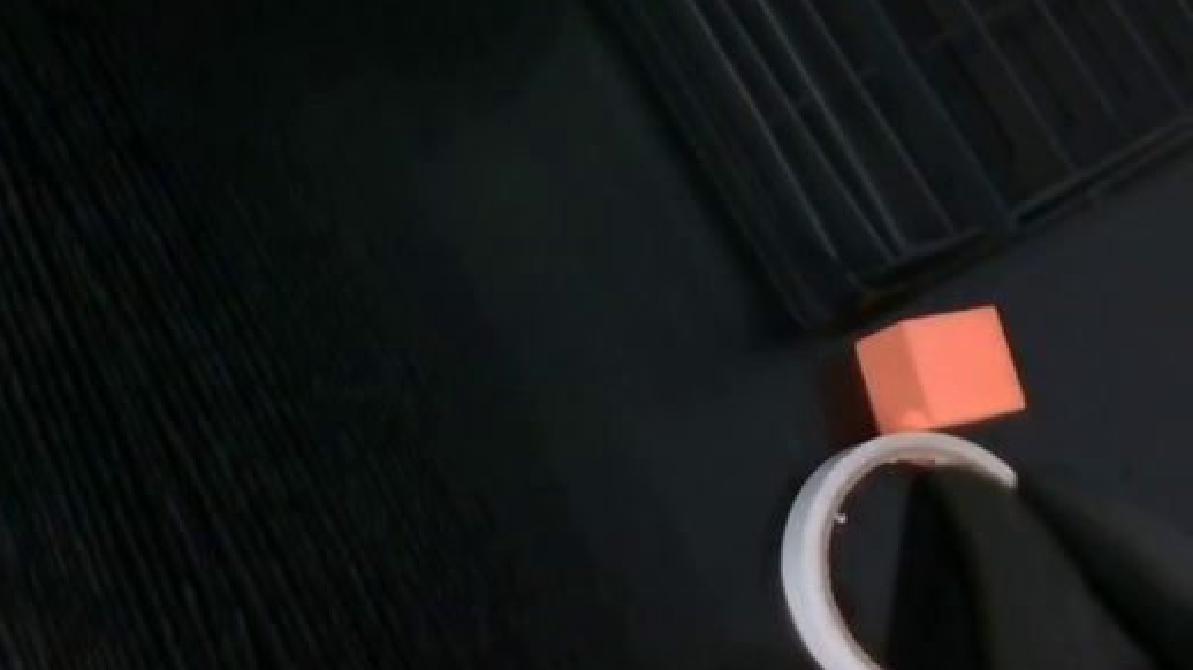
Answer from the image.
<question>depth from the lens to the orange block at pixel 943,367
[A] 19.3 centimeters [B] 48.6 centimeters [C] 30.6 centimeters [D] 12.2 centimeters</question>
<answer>[B]</answer>
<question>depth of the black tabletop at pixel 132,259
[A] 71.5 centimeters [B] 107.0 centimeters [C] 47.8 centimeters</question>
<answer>[C]</answer>
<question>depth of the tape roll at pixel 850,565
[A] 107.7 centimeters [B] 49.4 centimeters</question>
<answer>[B]</answer>
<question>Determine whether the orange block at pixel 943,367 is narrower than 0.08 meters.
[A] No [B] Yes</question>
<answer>[B]</answer>
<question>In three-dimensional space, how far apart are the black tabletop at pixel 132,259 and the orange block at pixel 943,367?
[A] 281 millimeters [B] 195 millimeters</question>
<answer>[A]</answer>
